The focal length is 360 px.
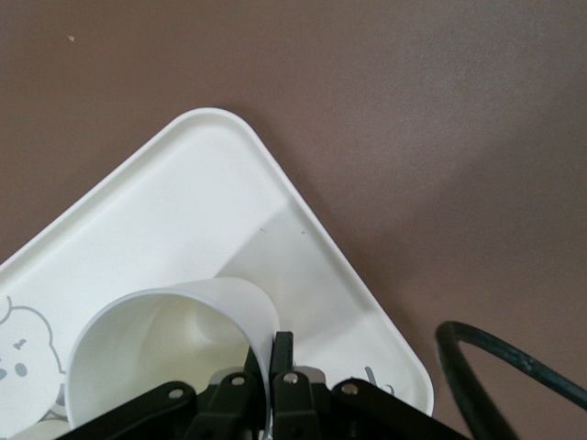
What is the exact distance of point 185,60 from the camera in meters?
0.209

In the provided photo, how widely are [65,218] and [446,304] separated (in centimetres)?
23.0

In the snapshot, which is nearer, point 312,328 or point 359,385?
point 359,385

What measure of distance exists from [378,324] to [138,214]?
157 mm

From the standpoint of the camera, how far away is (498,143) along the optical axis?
7.40 inches

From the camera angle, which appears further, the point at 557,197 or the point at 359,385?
the point at 557,197

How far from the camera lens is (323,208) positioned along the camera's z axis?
0.203 metres

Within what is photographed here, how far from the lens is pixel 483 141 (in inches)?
7.44

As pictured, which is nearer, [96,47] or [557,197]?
[557,197]

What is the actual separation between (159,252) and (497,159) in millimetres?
200

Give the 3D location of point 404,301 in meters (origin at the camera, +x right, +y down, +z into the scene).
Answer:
(0.061, 0.045, 0.199)

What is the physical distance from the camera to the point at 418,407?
196 millimetres

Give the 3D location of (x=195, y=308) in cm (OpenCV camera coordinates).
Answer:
(-5.7, 5.0, 20.2)

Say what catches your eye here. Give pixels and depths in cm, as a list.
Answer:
- cup [157,348]: 17.6 cm
- tray [183,202]: 21.2 cm

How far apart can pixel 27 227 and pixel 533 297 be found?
1.013 ft

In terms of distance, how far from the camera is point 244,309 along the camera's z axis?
0.145 m

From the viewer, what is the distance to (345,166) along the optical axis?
200mm

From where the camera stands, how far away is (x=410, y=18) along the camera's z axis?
0.190 metres
